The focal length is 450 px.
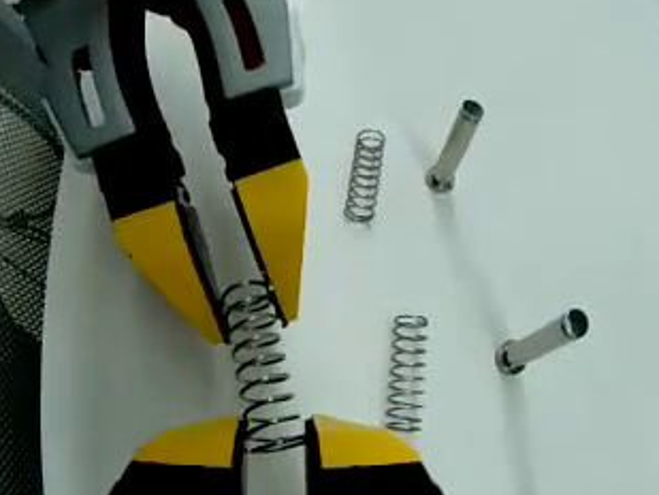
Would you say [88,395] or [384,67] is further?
[384,67]

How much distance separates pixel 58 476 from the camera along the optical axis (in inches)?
6.16

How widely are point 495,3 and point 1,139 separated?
39.9cm

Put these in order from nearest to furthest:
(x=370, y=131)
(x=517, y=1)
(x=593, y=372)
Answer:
1. (x=593, y=372)
2. (x=370, y=131)
3. (x=517, y=1)

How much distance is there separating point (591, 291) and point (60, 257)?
28.7cm

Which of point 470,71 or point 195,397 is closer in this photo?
point 195,397

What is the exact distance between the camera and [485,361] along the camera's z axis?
0.658 ft

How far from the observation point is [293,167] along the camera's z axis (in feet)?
0.41

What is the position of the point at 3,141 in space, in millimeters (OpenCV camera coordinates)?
(-194, -60, 212)

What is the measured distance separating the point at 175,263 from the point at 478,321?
148 millimetres

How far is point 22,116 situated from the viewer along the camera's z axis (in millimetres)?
227

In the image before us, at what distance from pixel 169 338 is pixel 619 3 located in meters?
0.55

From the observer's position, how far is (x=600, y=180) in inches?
10.13

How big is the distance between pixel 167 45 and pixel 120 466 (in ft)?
0.87

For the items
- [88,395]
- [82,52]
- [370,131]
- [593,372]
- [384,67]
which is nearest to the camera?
[82,52]

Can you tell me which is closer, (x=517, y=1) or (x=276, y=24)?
(x=276, y=24)

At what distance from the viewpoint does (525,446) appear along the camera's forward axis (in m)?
0.18

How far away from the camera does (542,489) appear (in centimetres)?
17.4

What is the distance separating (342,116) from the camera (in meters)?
0.26

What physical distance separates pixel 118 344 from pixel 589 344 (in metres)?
0.24

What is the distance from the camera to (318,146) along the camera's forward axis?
0.809 feet

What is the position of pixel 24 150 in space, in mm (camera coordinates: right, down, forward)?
(-188, -57, 227)

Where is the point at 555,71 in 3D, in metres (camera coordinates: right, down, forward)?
(0.181, -0.131, 0.302)
